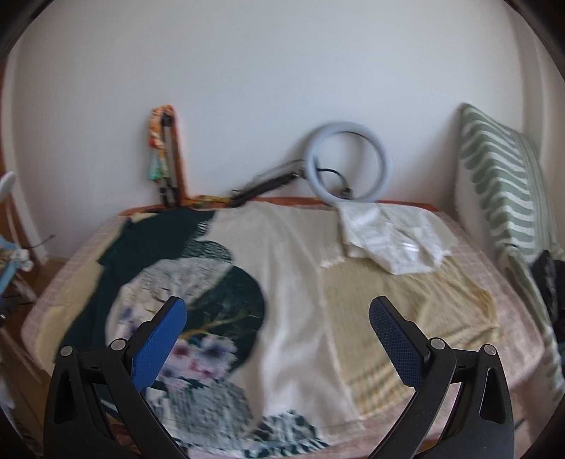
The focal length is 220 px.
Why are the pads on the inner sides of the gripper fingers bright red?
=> The pads on the inner sides of the gripper fingers are blue, not red.
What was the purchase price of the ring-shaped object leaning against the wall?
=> The price of the ring-shaped object cannot be determined from the photo.
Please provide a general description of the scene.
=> The photo shows a flat, bed-like surface covered with several fabrics, set against a plain pale wall. A grey ring, a dark elongated object and an upright item with an orange top are near the wall, while a striped fabric item stands at the right. Two black gripper fingers with blue pads extend into the foreground.
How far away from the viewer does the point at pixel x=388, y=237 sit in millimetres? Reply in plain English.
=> I'd say 405 millimetres.
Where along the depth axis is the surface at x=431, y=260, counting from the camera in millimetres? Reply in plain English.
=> Around 351 millimetres.
